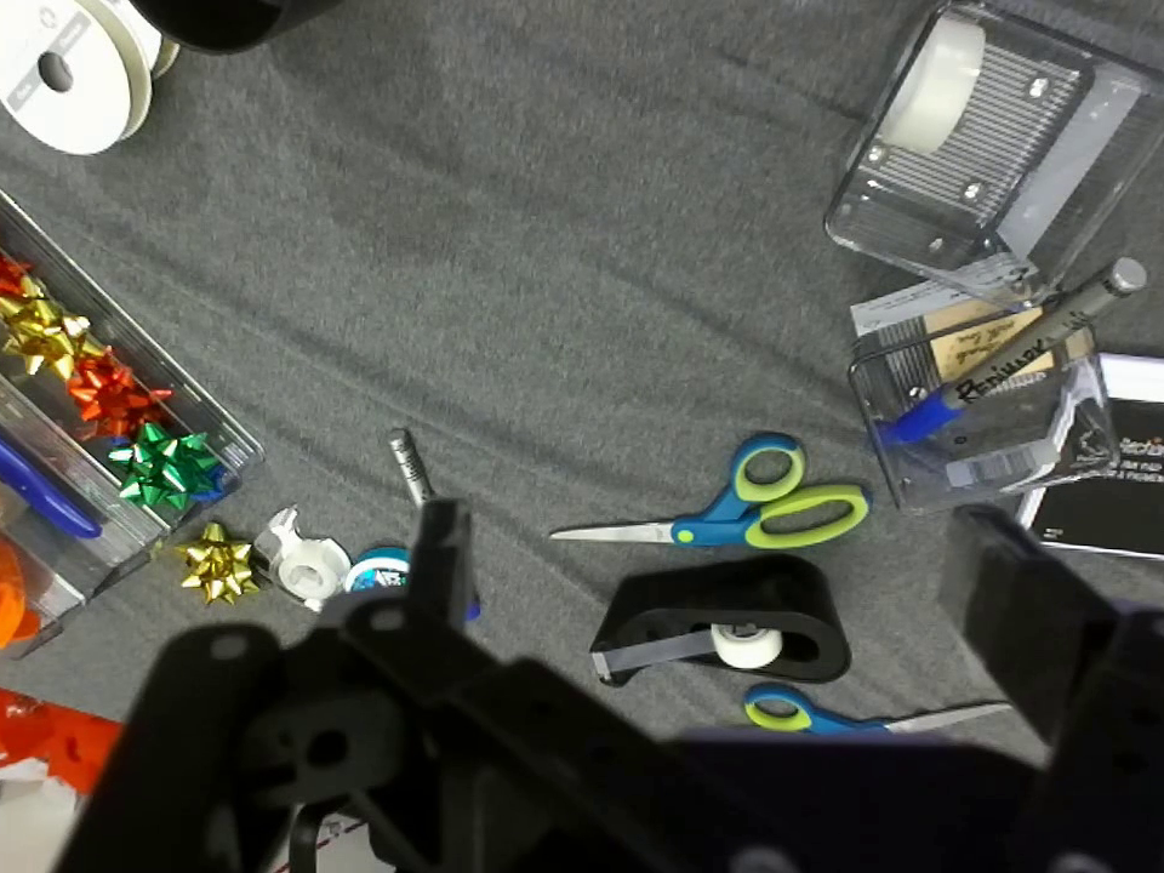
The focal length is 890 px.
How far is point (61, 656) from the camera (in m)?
0.838
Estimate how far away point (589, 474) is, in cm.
58.8
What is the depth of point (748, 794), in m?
0.082
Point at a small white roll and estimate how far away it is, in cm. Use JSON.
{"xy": [746, 644], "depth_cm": 55.9}
